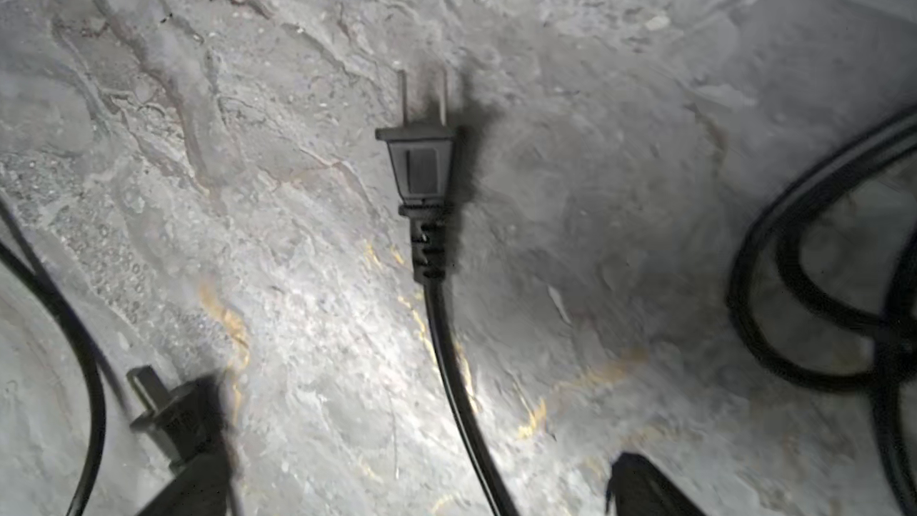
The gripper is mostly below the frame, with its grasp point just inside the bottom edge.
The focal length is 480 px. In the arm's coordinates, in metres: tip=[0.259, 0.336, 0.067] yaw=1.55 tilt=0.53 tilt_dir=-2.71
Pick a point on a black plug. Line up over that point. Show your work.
Black plug: pixel (417, 142)
Where the gripper would land: (485, 387)
Gap right in the image ≈ -0.018 m
Gap up in the image ≈ 0.070 m
Image right, in the arm's axes = (cos(yaw), sin(yaw)) = (cos(1.55), sin(1.55)) = (0.021, 1.000)
Image up, in the arm's axes = (-sin(yaw), cos(yaw)) = (-1.000, 0.021)
Move = gap right × image right + gap up × image up = -0.018 × (0.021, 1.000) + 0.070 × (-1.000, 0.021) = (-0.070, -0.017) m
New position = tip + move = (0.259, 0.336) + (-0.070, -0.017) = (0.189, 0.319) m
Distance to move = √((-0.070)² + (-0.017)²) = 0.072 m
Lined up already (within 0.02 m)? 0.072 ≥ 0.02, so no
